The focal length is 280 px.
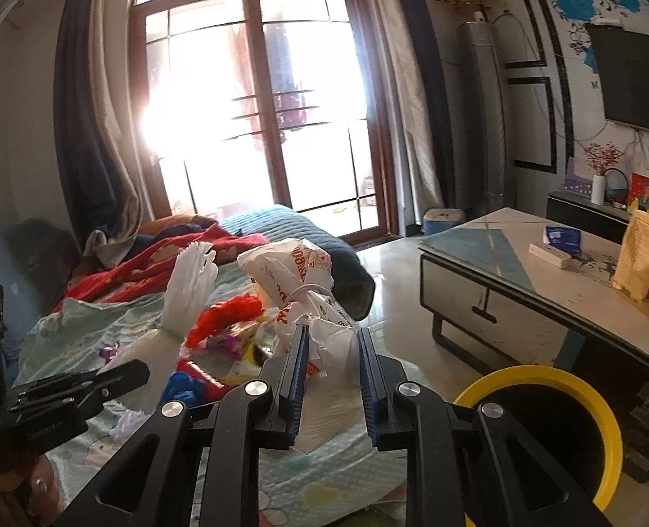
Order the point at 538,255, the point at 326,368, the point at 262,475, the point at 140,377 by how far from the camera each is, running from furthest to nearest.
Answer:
the point at 538,255 → the point at 262,475 → the point at 140,377 → the point at 326,368

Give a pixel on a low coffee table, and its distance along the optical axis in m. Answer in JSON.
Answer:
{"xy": [536, 279], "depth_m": 0.621}

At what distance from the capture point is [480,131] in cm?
178.1

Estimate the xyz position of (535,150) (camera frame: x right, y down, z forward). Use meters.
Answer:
(1.738, -0.954, 1.653)

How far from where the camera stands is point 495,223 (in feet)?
3.40

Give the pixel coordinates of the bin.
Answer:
(605,414)

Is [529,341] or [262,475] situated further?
[529,341]

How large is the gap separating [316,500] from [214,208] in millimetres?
1812

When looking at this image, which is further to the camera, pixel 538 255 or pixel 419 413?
pixel 538 255

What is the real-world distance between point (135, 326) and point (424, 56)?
7.466 feet

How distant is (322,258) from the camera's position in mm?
198

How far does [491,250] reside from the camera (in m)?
0.82

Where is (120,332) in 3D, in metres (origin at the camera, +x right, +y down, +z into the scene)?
(-0.416, 0.138, 0.436)

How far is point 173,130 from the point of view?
142.6cm

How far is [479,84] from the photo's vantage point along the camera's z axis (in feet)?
5.21

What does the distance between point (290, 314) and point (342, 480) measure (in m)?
0.17

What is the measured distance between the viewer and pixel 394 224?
2.23 m

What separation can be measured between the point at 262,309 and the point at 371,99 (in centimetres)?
197.8

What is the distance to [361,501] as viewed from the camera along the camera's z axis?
181 mm
